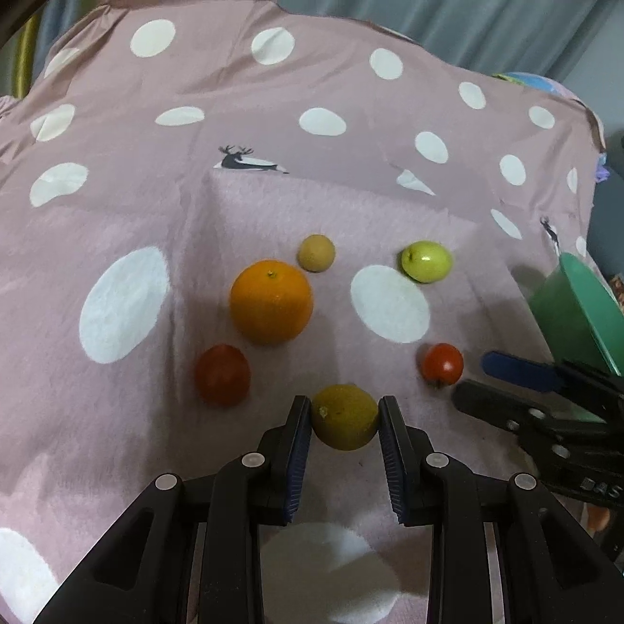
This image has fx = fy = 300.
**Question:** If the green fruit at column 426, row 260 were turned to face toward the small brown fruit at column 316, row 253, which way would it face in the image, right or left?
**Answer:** Left.

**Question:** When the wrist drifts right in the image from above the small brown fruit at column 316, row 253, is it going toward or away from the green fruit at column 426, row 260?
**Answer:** Toward.

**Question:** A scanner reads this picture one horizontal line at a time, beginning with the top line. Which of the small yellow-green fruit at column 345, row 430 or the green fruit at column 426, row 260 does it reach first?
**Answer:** The green fruit.

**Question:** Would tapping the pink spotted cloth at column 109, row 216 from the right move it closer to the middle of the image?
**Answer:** No.

